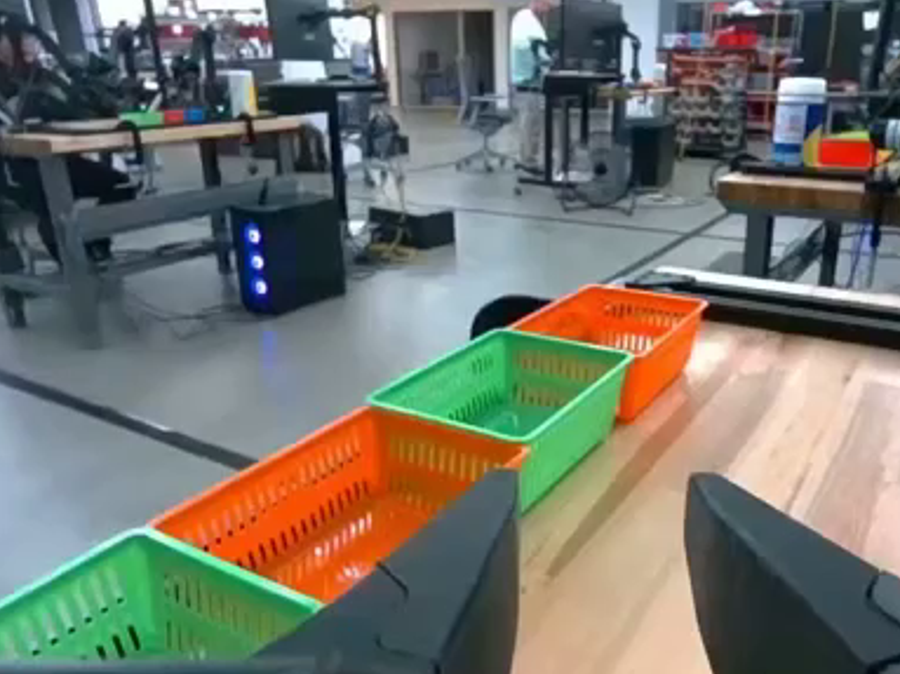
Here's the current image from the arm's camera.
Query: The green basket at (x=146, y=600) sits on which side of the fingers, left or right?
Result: Left, judging by the image.
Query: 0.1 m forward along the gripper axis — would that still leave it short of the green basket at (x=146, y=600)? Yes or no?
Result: Yes
